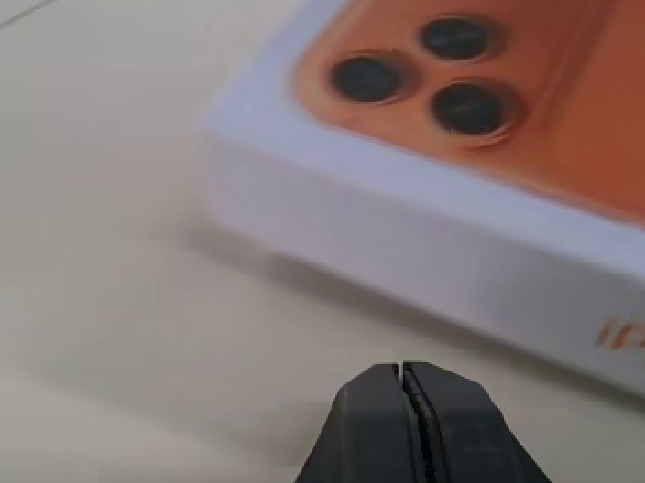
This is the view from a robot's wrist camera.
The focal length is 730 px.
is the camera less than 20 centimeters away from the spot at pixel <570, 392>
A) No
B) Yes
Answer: B) Yes
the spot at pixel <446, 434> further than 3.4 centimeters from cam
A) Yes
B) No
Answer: A) Yes
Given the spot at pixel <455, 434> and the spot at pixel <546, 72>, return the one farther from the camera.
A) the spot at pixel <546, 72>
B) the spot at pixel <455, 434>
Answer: A) the spot at pixel <546, 72>
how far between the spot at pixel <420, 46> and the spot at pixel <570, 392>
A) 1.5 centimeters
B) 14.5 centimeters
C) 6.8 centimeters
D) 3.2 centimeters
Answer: C) 6.8 centimeters
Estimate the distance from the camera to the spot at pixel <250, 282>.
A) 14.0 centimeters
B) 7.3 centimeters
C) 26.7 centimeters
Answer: A) 14.0 centimeters
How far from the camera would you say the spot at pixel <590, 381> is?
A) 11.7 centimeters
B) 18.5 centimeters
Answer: A) 11.7 centimeters
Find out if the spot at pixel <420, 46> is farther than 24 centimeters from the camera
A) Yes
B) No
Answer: B) No
